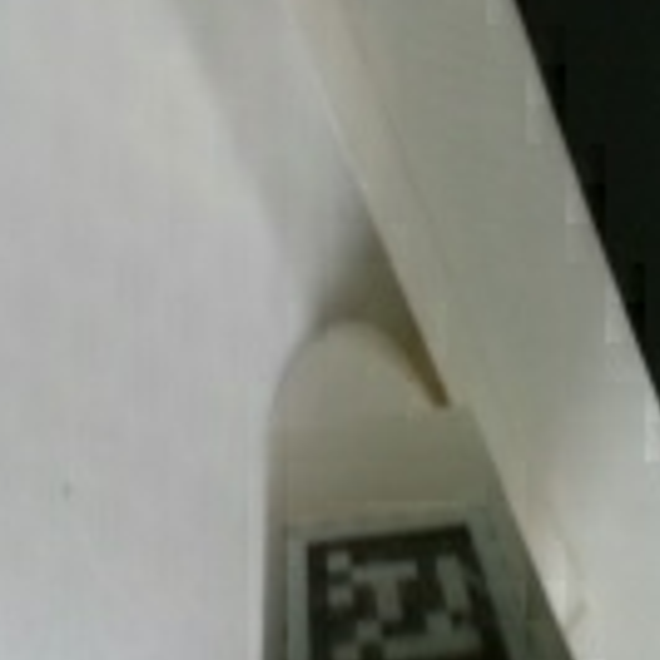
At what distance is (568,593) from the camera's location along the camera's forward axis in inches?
4.90

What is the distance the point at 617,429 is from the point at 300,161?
0.059 metres

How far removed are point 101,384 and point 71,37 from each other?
33mm

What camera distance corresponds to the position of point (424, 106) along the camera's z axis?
11.3 centimetres

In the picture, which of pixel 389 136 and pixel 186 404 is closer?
pixel 389 136

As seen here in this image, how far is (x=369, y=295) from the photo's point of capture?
14.1 centimetres

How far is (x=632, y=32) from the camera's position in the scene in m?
0.144

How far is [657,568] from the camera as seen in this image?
12.6 centimetres

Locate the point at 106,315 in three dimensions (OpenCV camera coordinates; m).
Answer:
(-0.038, -0.001, 0.137)

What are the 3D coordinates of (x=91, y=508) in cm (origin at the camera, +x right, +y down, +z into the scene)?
(-4.2, 1.8, 14.1)

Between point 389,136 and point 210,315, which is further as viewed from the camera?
point 210,315

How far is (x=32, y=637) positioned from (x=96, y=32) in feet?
0.201

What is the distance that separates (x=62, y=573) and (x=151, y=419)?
0.88 inches

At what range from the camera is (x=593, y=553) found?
124mm

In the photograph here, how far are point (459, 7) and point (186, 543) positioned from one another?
0.073 m

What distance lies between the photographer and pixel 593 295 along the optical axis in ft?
0.390

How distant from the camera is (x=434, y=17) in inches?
4.40

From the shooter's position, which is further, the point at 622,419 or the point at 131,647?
the point at 131,647

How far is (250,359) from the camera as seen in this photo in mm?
140

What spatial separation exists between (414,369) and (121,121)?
0.181 feet

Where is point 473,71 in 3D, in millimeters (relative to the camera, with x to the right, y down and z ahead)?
(21, -21, 113)
